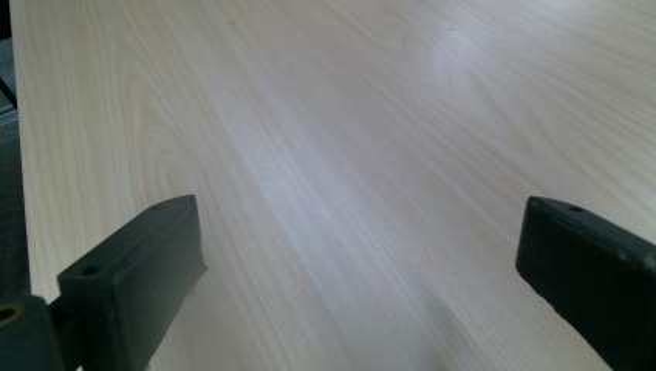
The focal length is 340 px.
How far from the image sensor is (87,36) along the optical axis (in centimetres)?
25.3

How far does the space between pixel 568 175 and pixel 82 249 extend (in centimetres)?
23.7

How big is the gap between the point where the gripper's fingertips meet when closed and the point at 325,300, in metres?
0.05

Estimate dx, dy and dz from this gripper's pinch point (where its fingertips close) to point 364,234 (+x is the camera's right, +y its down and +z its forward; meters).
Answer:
(0.008, 0.016, 0.042)

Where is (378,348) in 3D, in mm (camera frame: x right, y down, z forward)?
(19, 63, 128)

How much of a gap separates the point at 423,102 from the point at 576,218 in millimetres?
135

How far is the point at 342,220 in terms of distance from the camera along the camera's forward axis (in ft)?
0.52

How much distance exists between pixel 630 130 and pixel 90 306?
0.799ft

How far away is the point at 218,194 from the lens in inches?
6.71

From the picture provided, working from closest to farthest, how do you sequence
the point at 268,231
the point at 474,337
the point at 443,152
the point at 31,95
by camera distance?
the point at 474,337 → the point at 268,231 → the point at 443,152 → the point at 31,95

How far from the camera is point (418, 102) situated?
199mm

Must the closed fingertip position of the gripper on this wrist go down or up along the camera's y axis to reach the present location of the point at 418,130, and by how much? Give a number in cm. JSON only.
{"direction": "up", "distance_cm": 3.7}

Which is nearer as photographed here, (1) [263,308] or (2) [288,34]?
(1) [263,308]

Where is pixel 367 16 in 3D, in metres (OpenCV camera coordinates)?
(0.030, -0.127, 0.251)

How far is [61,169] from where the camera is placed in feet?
0.60

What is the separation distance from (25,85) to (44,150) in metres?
0.07

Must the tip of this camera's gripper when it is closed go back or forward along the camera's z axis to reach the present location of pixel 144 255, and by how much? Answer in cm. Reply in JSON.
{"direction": "back", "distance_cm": 4.5}

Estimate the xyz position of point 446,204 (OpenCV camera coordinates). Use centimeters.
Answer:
(5.7, 0.9, 16.1)

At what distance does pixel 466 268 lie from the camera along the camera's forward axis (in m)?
0.14

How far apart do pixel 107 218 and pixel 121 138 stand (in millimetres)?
54

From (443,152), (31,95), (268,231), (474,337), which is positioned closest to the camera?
(474,337)

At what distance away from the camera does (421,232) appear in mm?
154

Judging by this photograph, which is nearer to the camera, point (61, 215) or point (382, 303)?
point (382, 303)

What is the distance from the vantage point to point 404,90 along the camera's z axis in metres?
0.20

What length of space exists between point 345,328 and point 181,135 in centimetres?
13.9

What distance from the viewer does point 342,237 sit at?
0.15 m
